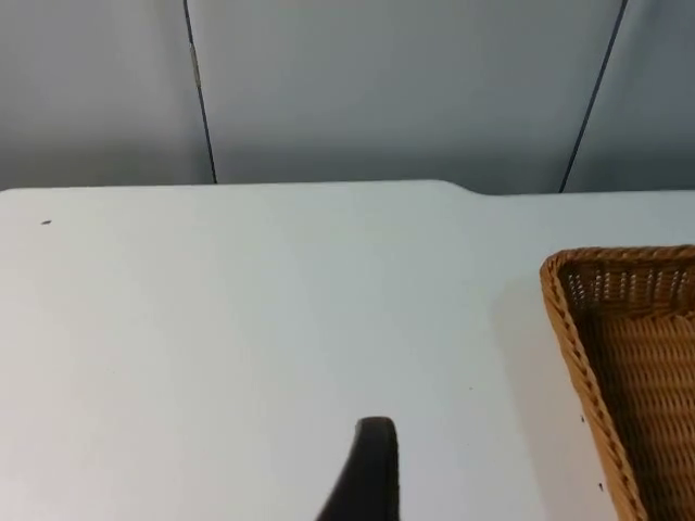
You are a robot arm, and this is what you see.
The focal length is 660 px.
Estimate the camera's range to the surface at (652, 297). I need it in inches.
I'd estimate 22.5 inches.
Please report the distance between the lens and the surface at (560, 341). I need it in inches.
Its depth is about 20.2 inches.
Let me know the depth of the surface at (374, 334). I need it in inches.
The camera is 22.3 inches from the surface at (374, 334).
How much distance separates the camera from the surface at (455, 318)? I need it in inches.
22.9 inches, roughly.
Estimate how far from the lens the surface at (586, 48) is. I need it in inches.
About 25.3 inches from the camera.
